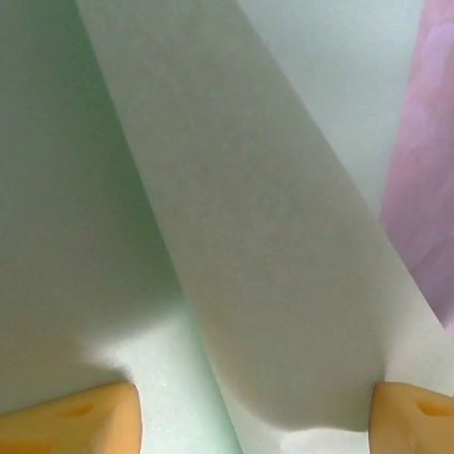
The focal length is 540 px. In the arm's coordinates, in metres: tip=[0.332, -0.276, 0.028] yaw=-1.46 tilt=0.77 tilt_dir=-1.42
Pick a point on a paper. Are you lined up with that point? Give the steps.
Paper: pixel (307, 306)
Going straight down, the gripper lands at: (251, 407)
Error right in the picture ≈ 0.006 m
Error up in the picture ≈ 0.021 m
Picture right, in the arm's axes = (cos(yaw), sin(yaw)) = (cos(-1.46), sin(-1.46)) = (0.111, -0.994)
Picture up, in the arm's axes = (-sin(yaw), cos(yaw)) = (0.994, 0.111)
Move = error right × picture right + error up × picture up = 0.006 × (0.111, -0.994) + 0.021 × (0.994, 0.111) = (0.022, -0.004) m
Goal = tip + move = (0.332, -0.276) + (0.022, -0.004) = (0.354, -0.280) m
Length of the move = √(0.022² + (-0.004)²) = 0.022 m
Lined up (within 0.02 m)? 0.022 ≥ 0.02, so no
